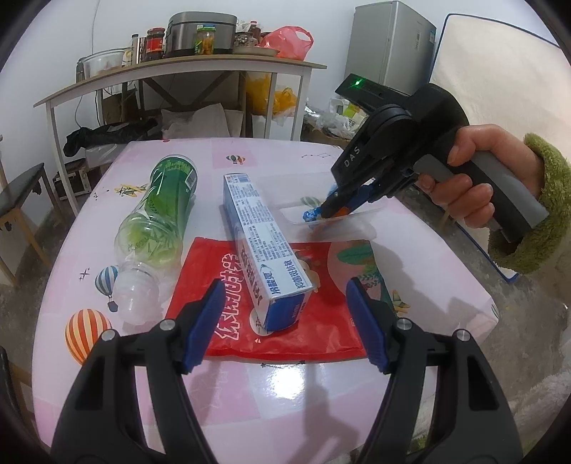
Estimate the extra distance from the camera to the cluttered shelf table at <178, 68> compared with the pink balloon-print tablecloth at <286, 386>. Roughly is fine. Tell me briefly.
Just about 397 mm.
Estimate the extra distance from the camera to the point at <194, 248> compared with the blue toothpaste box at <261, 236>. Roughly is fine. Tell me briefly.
Just about 34 mm.
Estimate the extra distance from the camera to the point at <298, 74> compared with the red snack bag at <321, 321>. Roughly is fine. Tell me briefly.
Just about 496 mm.
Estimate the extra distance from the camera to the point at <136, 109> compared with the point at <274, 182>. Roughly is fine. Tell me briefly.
Just about 876 mm.
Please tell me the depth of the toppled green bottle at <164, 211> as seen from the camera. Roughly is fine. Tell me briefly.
Approximately 183 mm.
